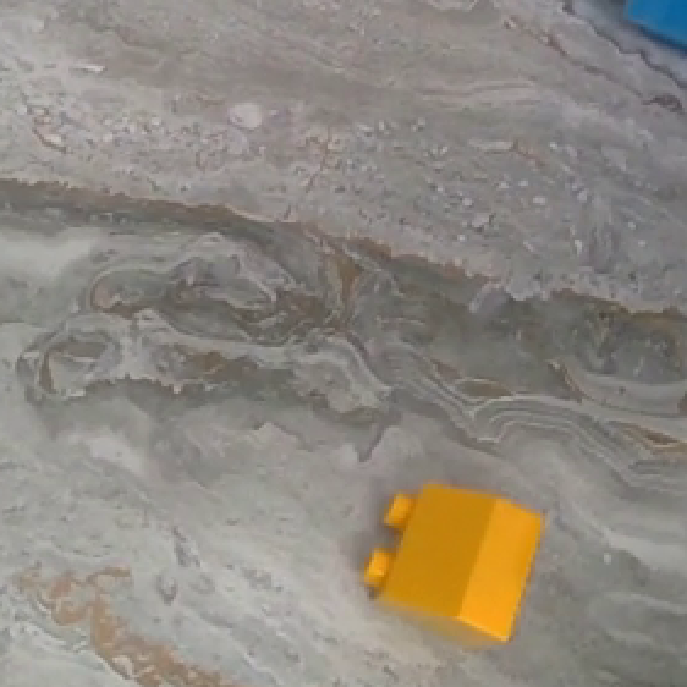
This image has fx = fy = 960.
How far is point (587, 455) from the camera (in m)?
0.279
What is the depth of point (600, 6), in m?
0.357
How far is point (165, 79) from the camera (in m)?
0.317
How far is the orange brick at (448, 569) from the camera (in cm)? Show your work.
Physical size ≈ 3.3 cm
Edges: (432, 619), (475, 489)
Apparent size = √((475 − 432)² + (619 − 489)²) = 137 px
Depth = focal length × physical size / apparent size = 960 × 3.3 / 137 = 23.1 cm
